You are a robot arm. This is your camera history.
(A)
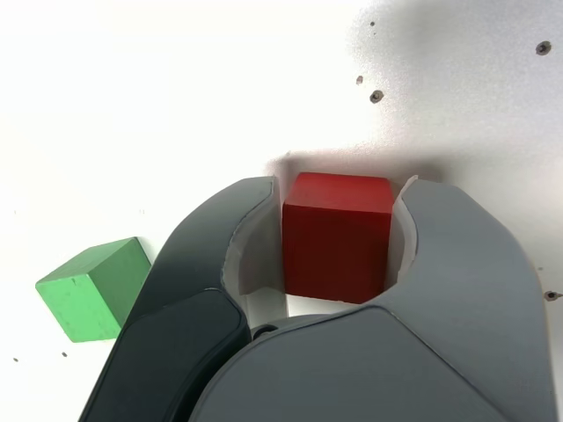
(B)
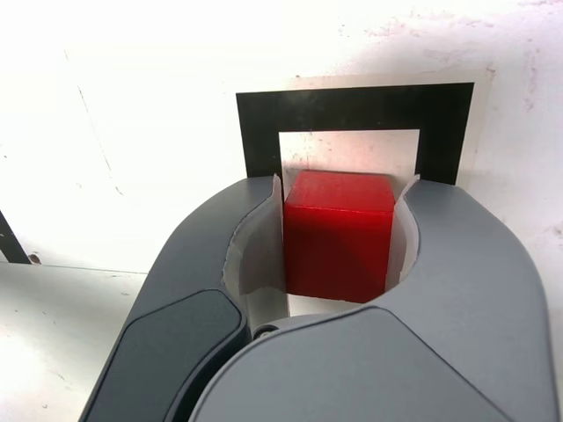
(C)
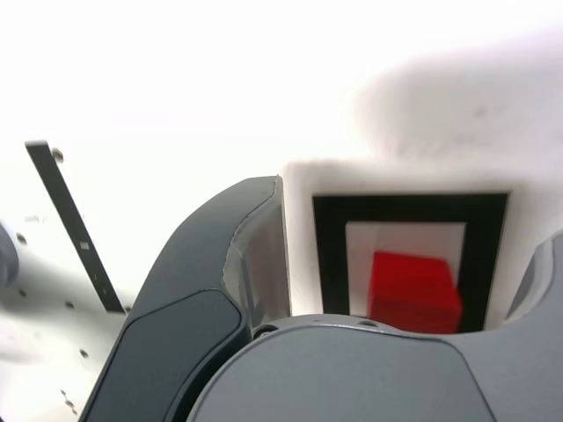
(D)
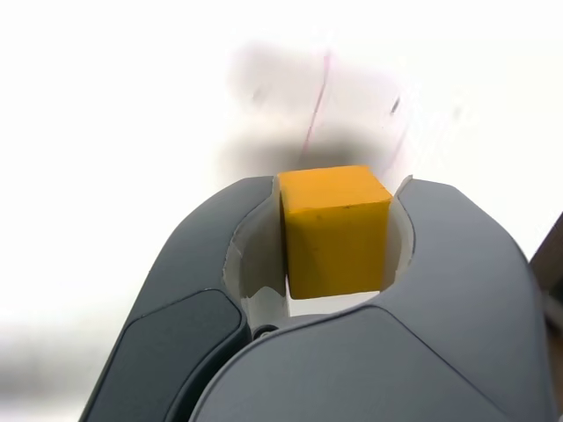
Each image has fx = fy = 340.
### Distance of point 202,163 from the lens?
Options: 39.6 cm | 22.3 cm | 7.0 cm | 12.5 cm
22.3 cm

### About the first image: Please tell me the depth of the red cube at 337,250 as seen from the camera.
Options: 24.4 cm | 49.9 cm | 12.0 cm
12.0 cm

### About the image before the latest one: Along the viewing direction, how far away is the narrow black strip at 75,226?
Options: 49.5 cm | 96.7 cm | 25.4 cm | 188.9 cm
25.4 cm

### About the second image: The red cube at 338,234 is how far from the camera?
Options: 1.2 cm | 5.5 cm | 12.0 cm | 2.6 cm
12.0 cm

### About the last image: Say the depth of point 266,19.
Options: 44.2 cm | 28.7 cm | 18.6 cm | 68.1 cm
18.6 cm

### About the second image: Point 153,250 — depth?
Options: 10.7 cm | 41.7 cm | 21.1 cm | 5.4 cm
21.1 cm

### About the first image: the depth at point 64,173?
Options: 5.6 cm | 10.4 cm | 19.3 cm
19.3 cm

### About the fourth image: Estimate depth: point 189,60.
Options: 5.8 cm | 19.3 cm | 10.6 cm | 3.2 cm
19.3 cm

